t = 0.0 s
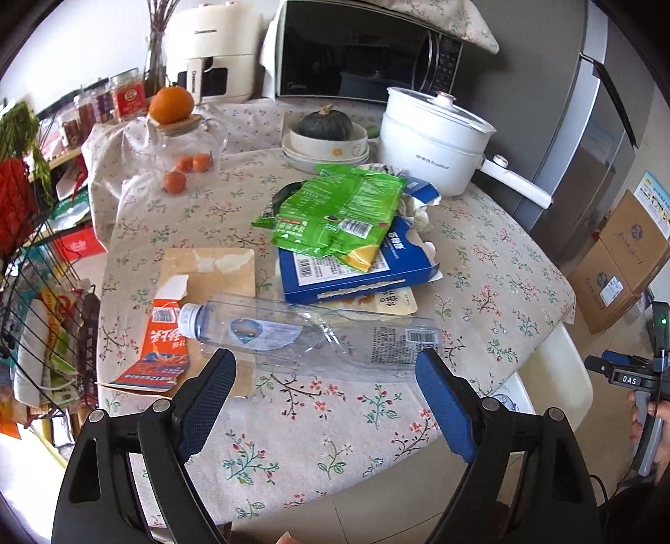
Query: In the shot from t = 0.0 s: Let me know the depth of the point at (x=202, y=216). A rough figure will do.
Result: 0.35 m
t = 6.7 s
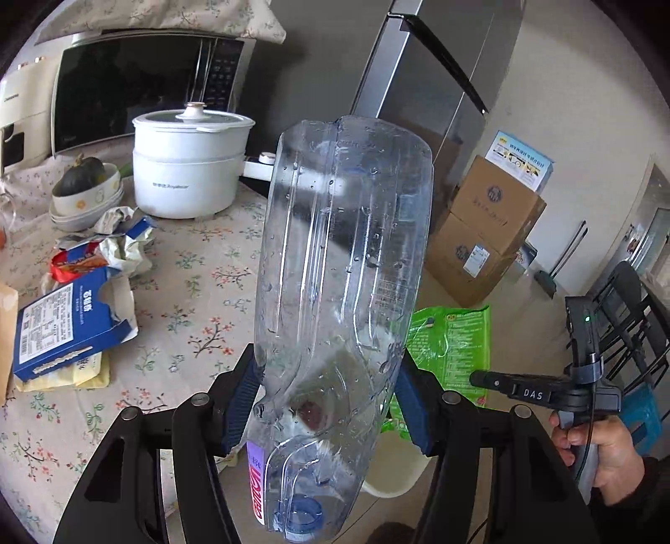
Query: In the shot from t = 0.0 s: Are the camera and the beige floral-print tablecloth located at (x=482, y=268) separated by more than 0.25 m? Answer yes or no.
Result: yes
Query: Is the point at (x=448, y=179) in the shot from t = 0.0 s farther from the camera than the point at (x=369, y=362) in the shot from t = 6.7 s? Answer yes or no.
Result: yes
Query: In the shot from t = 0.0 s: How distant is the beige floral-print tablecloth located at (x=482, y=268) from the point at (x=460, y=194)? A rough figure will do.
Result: 0.24 m
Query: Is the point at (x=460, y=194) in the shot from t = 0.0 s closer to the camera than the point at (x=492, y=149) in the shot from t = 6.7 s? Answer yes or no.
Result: yes
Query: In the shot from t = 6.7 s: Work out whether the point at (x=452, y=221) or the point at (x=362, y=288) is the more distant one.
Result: the point at (x=452, y=221)
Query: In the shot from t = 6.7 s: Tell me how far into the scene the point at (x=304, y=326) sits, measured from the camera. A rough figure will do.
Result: 0.09 m
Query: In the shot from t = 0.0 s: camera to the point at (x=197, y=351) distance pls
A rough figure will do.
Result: 0.22 m
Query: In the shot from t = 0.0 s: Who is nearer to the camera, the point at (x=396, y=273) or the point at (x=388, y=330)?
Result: the point at (x=388, y=330)
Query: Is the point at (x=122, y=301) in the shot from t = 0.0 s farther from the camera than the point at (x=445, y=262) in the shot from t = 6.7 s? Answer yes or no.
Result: no
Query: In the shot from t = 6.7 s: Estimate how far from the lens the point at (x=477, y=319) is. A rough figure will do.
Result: 0.26 m
